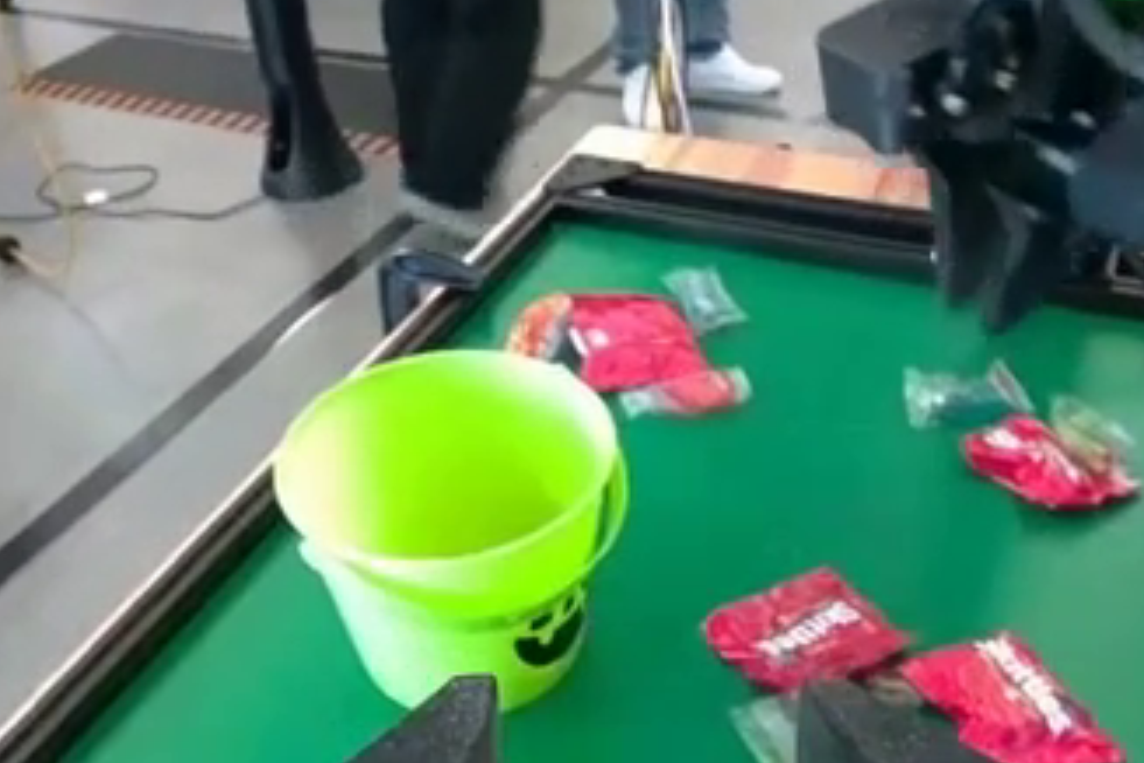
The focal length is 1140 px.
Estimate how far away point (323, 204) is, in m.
2.816
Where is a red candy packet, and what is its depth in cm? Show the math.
Position in the image: (799, 635)
Edges: (730, 663), (874, 607)
Apparent span = √((874 − 730)² + (663 − 607)²) = 155 px
Physical span ≈ 7.8 cm
Distance = focal length × physical span / apparent span = 1140 × 7.8 / 155 = 57.4 cm
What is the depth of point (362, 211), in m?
2.787
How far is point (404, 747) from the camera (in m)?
0.088
